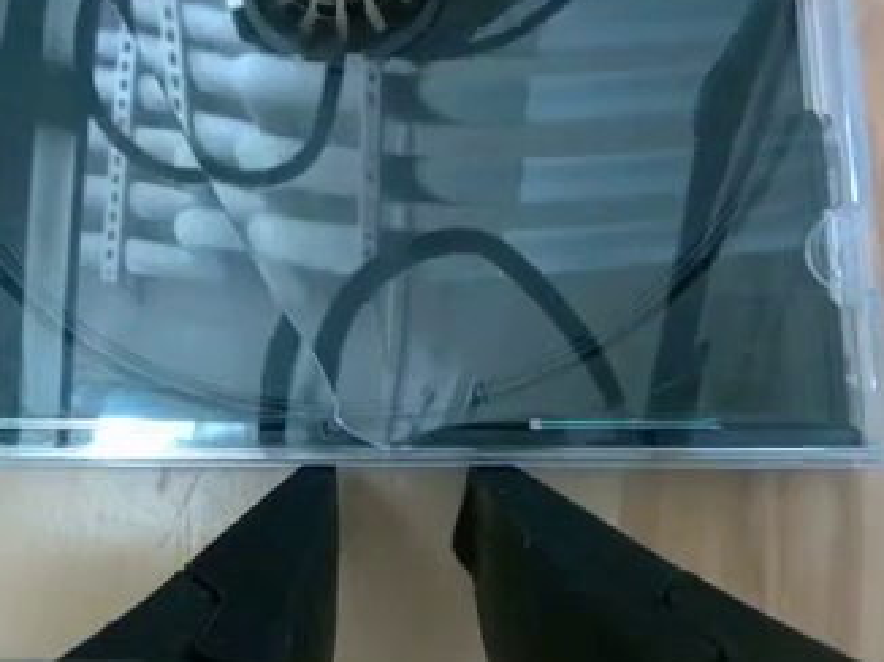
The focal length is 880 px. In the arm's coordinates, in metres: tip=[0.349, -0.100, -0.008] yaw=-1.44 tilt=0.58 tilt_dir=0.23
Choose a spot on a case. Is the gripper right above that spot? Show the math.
Case: pixel (418, 207)
Spot straight below the gripper: (413, 504)
Gap right in the picture ≈ 0.001 m
Gap up in the picture ≈ 0.036 m
Picture right, in the arm's axes = (cos(yaw), sin(yaw)) = (cos(-1.44), sin(-1.44)) = (0.130, -0.991)
Picture up, in the arm's axes = (-sin(yaw), cos(yaw)) = (0.991, 0.130)
Move = gap right × picture right + gap up × picture up = 0.001 × (0.130, -0.991) + 0.036 × (0.991, 0.130) = (0.036, 0.004) m
Goal = tip + move = (0.349, -0.100) + (0.036, 0.004) = (0.385, -0.096) m
Distance to move = √(0.036² + 0.004²) = 0.036 m
Lined up (within 0.02 m)? 0.036 ≥ 0.02, so no
